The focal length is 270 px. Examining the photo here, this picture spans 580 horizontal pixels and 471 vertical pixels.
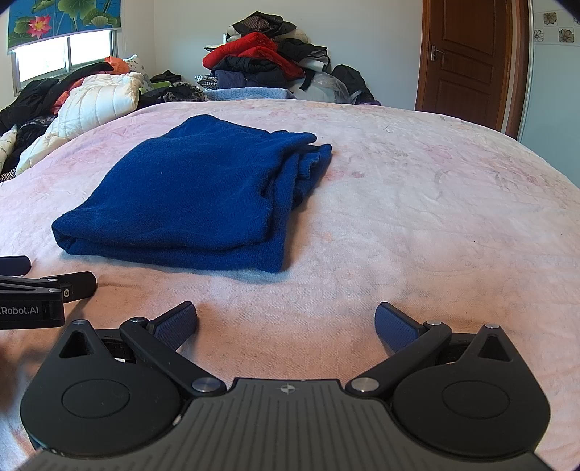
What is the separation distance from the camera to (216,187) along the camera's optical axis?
0.197 meters

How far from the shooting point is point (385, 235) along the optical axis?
197mm

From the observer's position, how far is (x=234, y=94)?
35.81 inches

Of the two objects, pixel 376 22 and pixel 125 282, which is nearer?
pixel 125 282

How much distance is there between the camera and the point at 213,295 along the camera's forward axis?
0.154 m

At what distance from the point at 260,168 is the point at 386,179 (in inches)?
5.85

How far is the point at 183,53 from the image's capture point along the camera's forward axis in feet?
6.918

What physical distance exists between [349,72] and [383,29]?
54.7 centimetres

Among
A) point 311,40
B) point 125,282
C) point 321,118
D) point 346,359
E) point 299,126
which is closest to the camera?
point 346,359

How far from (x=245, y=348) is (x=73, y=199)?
0.297 meters

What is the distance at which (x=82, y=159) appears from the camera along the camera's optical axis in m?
0.378

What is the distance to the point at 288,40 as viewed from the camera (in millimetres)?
1569

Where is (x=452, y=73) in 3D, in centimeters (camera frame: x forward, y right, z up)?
(165.3, 141.5, 145.3)

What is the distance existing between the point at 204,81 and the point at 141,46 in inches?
55.99

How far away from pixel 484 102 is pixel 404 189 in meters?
2.491

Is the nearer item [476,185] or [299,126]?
[476,185]

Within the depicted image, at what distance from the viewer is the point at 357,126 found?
1.512 ft

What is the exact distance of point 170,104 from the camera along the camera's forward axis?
0.662 meters

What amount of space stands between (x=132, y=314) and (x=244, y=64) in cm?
174.0

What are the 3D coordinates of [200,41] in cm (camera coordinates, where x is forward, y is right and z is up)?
(201.4, -85.3, 197.0)

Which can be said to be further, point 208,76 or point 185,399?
point 208,76

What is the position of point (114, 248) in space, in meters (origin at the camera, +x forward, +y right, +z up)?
(0.173, -0.129, -0.004)

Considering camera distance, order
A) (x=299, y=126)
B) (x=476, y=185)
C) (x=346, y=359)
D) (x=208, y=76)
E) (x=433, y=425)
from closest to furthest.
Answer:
(x=433, y=425) < (x=346, y=359) < (x=476, y=185) < (x=299, y=126) < (x=208, y=76)
